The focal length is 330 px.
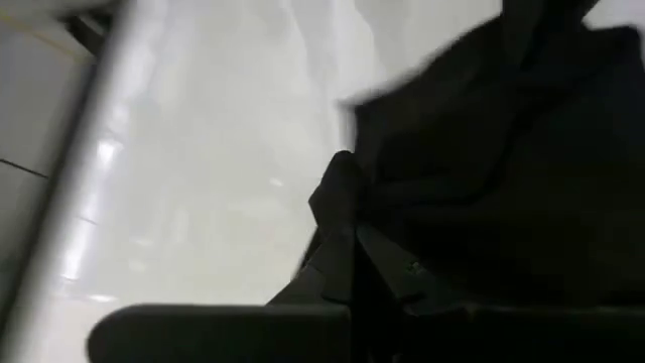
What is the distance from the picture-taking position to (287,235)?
0.27 meters

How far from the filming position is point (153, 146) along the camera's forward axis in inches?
13.83

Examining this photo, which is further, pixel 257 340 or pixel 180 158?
pixel 180 158

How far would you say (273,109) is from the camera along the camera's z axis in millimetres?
335

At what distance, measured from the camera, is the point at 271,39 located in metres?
0.38

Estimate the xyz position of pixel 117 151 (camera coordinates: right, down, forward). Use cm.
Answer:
(-23.1, -3.7, 36.0)

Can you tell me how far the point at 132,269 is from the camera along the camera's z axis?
28.9 cm

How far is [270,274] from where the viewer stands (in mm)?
257

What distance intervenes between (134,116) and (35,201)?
0.14 metres

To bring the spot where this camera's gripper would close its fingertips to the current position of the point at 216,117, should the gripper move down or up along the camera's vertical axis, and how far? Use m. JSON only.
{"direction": "up", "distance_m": 0.091}

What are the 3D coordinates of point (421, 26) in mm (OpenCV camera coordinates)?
(101, -165, 338)

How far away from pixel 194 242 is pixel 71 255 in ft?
0.44

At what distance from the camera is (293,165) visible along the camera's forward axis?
0.30 m

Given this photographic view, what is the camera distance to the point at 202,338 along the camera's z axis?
0.114 feet

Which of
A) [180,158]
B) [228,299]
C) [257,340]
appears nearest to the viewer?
[257,340]

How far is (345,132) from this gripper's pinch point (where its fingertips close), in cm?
20.4

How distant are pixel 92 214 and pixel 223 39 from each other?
0.808 feet

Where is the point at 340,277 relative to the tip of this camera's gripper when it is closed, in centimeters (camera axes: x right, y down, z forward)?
(-0.7, 0.0, -4.2)

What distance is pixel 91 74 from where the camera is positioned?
42.4 centimetres

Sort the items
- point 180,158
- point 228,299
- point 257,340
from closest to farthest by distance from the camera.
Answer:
point 257,340 → point 228,299 → point 180,158

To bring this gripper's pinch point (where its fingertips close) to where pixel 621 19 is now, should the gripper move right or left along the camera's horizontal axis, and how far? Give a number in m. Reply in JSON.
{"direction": "right", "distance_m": 0.250}

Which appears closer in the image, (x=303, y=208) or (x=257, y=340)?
(x=257, y=340)

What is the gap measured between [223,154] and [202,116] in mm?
62

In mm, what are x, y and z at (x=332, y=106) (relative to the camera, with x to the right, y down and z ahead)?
(7, -77, 320)

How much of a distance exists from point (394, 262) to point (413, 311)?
0.02m

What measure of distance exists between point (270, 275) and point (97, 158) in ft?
0.85
